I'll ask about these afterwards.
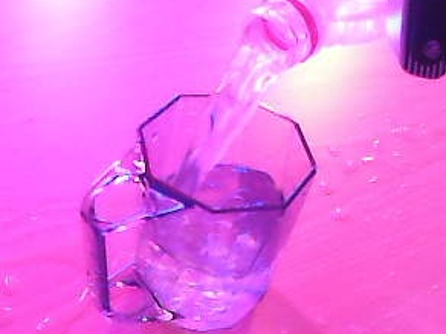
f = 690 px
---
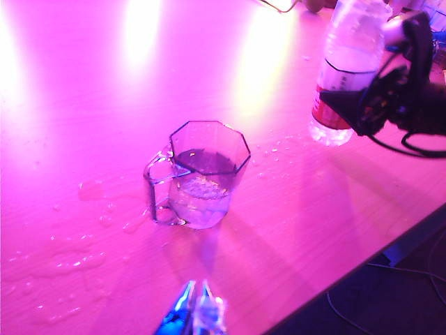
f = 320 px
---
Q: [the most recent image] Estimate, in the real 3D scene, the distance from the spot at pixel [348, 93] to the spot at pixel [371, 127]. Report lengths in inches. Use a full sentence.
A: The spot at pixel [371, 127] lies at a distance from the spot at pixel [348, 93] of about 2.1 in.
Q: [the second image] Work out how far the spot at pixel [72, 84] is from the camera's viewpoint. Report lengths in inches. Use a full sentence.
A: Looking through the camera, the spot at pixel [72, 84] is about 19.9 in away.
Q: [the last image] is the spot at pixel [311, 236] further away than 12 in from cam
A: Yes.
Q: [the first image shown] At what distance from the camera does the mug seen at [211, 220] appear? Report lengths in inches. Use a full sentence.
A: The camera sees the mug seen at [211, 220] at a depth of 11.8 in.
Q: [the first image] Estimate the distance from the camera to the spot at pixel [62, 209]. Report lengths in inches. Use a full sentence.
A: Looking through the camera, the spot at pixel [62, 209] is about 16.1 in away.
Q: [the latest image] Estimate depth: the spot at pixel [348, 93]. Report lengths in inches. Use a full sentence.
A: Looking through the camera, the spot at pixel [348, 93] is about 16.1 in away.
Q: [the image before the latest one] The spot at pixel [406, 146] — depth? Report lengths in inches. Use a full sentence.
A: The spot at pixel [406, 146] lies at roughly 19.8 in from the camera.
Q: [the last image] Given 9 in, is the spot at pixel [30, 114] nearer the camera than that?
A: No.
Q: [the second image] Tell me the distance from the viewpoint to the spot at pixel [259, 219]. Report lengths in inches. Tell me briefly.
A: The depth of the spot at pixel [259, 219] is 15.4 in.
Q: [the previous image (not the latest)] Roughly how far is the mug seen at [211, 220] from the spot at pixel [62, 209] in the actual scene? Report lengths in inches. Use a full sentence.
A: The distance from the mug seen at [211, 220] to the spot at pixel [62, 209] is 5.5 in.
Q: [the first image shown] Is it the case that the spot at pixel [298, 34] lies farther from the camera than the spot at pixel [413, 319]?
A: No.
